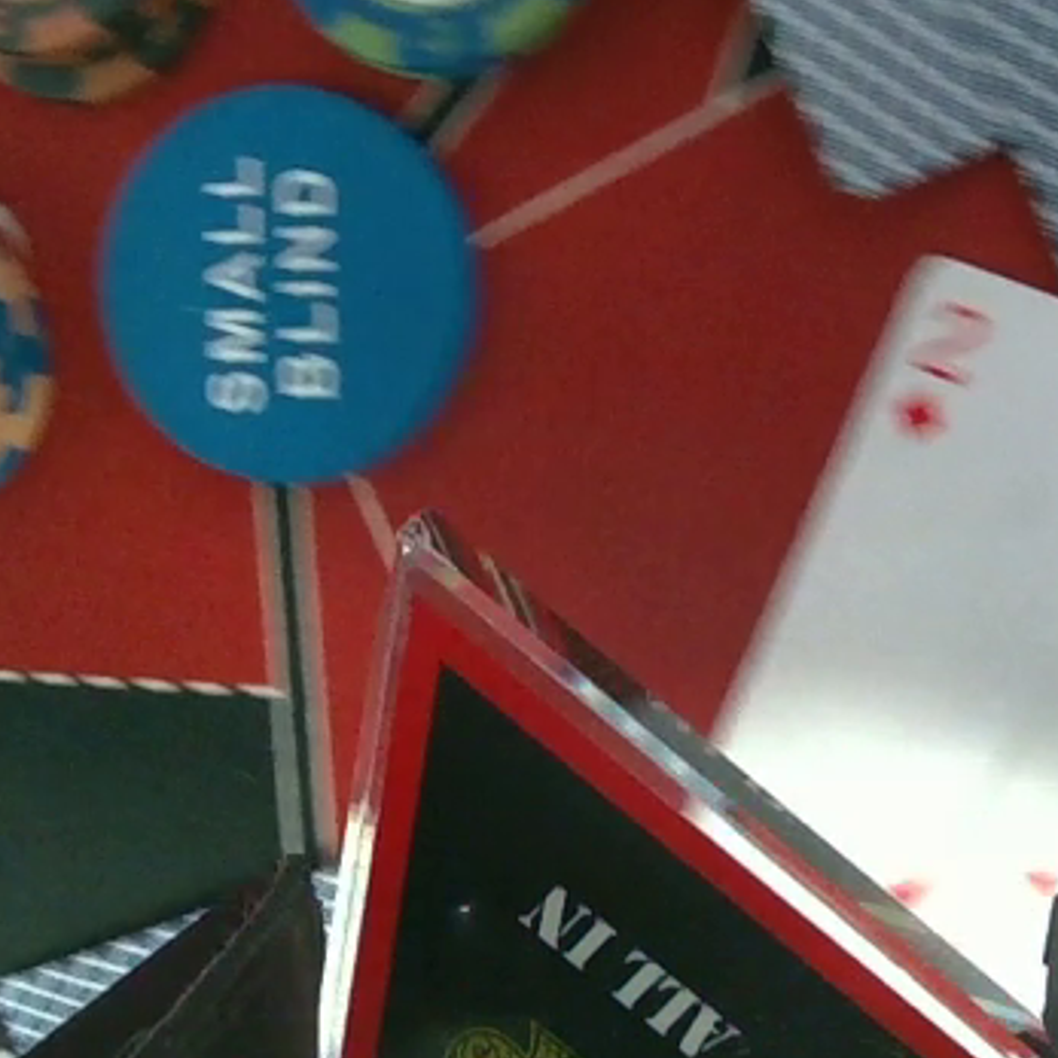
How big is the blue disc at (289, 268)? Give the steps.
Physical size: about 4.8 cm
Edges: (289, 86), (289, 483)
Size in pixels = 483 - 86 = 397 px
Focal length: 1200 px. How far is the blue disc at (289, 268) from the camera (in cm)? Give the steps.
Depth = focal length * physical size / size in pixels = 1200 * 4.8 / 397 = 14.5 cm
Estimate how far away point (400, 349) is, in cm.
14.4
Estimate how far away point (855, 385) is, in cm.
13.8
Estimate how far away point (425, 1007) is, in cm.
9.6
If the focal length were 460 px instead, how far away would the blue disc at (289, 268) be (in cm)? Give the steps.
Depth = focal length * physical size / size in pixels = 460 * 4.8 / 397 = 5.6 cm
